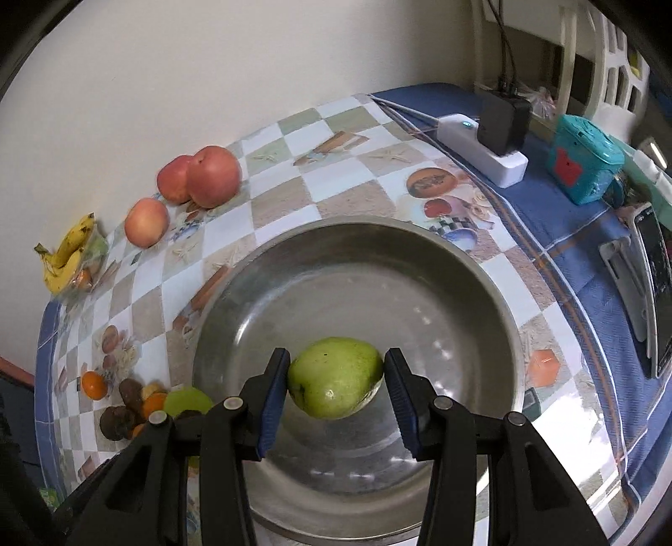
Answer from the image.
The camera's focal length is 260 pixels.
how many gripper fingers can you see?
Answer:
There are two gripper fingers in view.
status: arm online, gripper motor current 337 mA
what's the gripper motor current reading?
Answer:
The gripper motor current is 337 mA.
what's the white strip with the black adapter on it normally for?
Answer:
powering plug-in devices
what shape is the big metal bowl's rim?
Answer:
The rim is round.
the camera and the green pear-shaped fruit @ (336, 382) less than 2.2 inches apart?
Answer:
no
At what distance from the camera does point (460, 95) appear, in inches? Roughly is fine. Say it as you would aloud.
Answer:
thirteen inches
